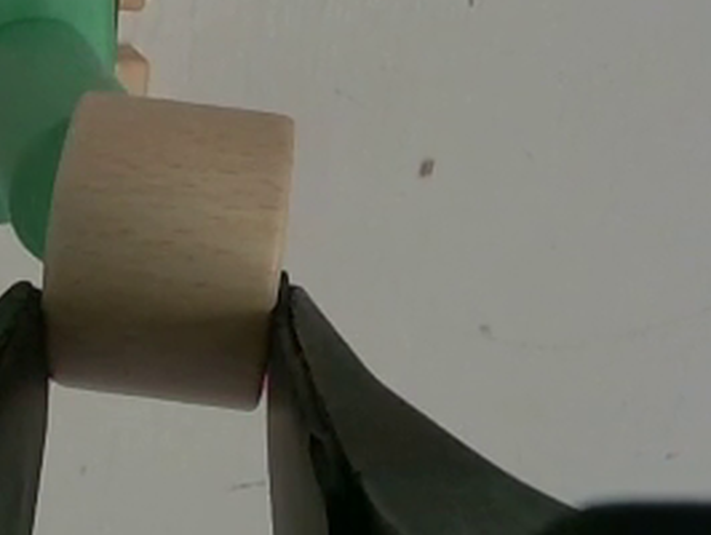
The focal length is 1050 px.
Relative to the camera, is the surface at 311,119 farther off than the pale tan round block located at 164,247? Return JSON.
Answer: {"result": true}
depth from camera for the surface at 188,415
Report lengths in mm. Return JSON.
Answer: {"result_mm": 348}
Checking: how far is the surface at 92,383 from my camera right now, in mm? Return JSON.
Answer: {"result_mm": 143}
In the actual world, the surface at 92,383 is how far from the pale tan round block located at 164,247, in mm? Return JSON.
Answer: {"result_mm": 24}
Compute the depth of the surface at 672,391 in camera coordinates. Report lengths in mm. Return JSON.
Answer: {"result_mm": 452}
